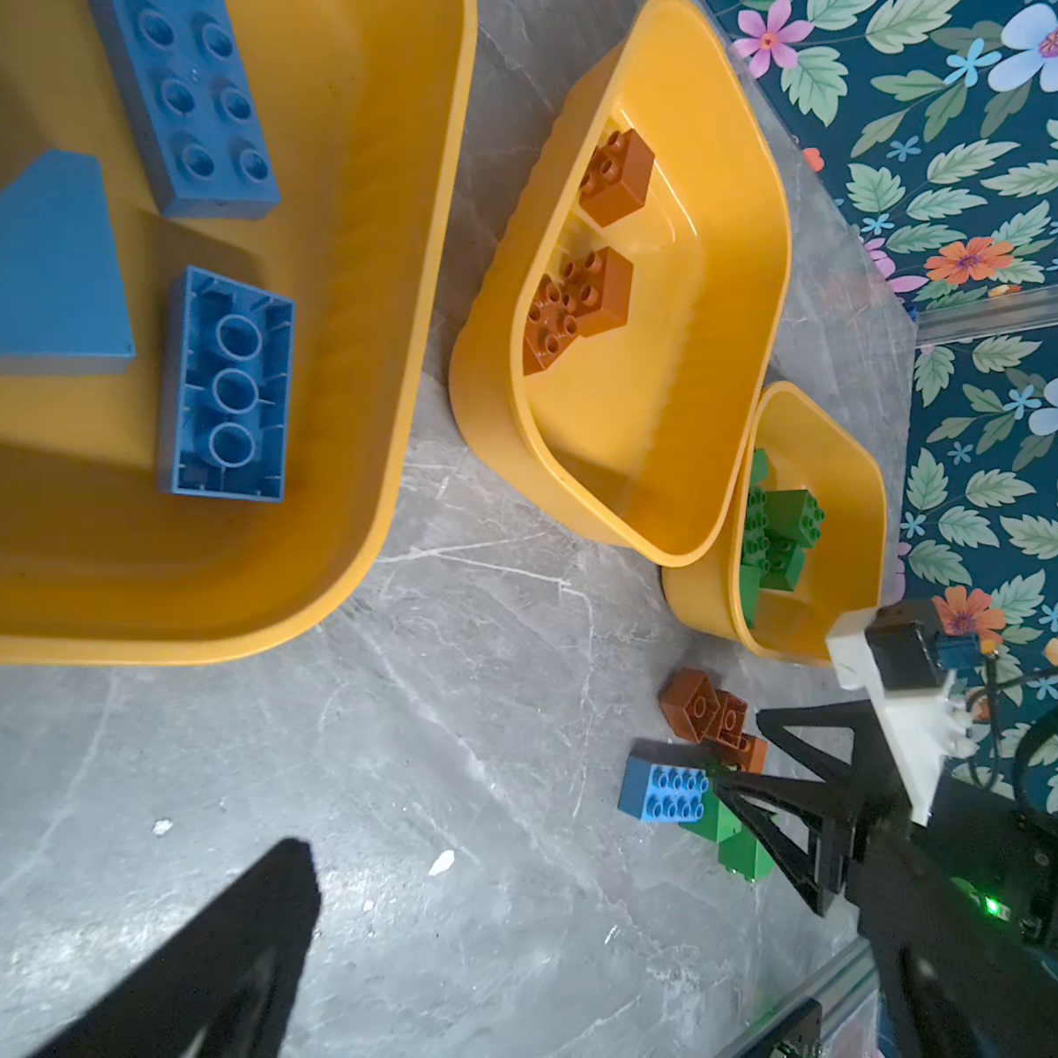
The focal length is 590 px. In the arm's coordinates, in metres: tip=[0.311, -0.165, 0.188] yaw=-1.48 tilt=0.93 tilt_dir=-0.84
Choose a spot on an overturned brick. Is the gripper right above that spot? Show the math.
Overturned brick: at (228, 384)
Where the gripper would land: (235, 701)
Offset right in the picture ≈ -0.010 m
Offset up in the picture ≈ 0.100 m
Picture right, in the arm's axes = (cos(yaw), sin(yaw)) = (cos(-1.48), sin(-1.48)) = (0.091, -0.996)
Picture up, in the arm's axes = (-sin(yaw), cos(yaw)) = (0.996, 0.091)
Move = offset right × picture right + offset up × picture up = -0.010 × (0.091, -0.996) + 0.100 × (0.996, 0.091) = (0.099, 0.019) m
Target = tip + move = (0.311, -0.165) + (0.099, 0.019) = (0.410, -0.146) m
Length of the move = √(0.099² + 0.019²) = 0.101 m
Lined up (within 0.02 m)? 0.101 ≥ 0.02, so no
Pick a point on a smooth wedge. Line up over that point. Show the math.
Smooth wedge: at (24, 261)
Where the gripper would land: (235, 701)
Offset right in the picture ≈ -0.060 m
Offset up in the picture ≈ 0.116 m
Picture right, in the arm's axes = (cos(yaw), sin(yaw)) = (cos(-1.48), sin(-1.48)) = (0.091, -0.996)
Picture up, in the arm's axes = (-sin(yaw), cos(yaw)) = (0.996, 0.091)
Move = offset right × picture right + offset up × picture up = -0.060 × (0.091, -0.996) + 0.116 × (0.996, 0.091) = (0.110, 0.070) m
Target = tip + move = (0.311, -0.165) + (0.110, 0.070) = (0.421, -0.095) m
Length of the move = √(0.110² + 0.070²) = 0.130 m
Lined up to begin with (within 0.02 m)? 0.130 ≥ 0.02, so no
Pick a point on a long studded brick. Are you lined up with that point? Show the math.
Long studded brick: at (193, 100)
Where the gripper would land: (235, 701)
Offset right in the picture ≈ -0.024 m
Offset up in the picture ≈ 0.175 m
Picture right, in the arm's axes = (cos(yaw), sin(yaw)) = (cos(-1.48), sin(-1.48)) = (0.091, -0.996)
Picture up, in the arm's axes = (-sin(yaw), cos(yaw)) = (0.996, 0.091)
Move = offset right × picture right + offset up × picture up = -0.024 × (0.091, -0.996) + 0.175 × (0.996, 0.091) = (0.172, 0.040) m
Target = tip + move = (0.311, -0.165) + (0.172, 0.040) = (0.483, -0.125) m
Length of the move = √(0.172² + 0.040²) = 0.177 m
Lined up (within 0.02 m)? 0.177 ≥ 0.02, so no
